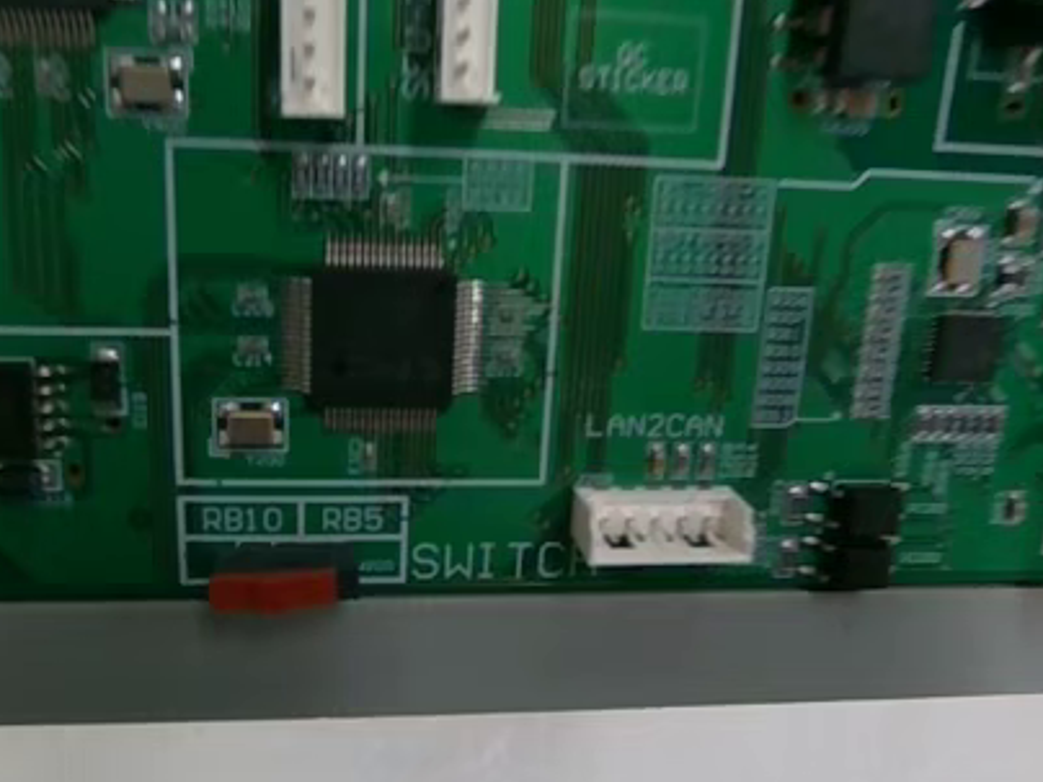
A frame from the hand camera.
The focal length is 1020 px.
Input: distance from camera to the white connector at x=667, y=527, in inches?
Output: Roughly 3.0 in from the viewpoint.
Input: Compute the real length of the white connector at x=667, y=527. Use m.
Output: It measures roughly 0.014 m.
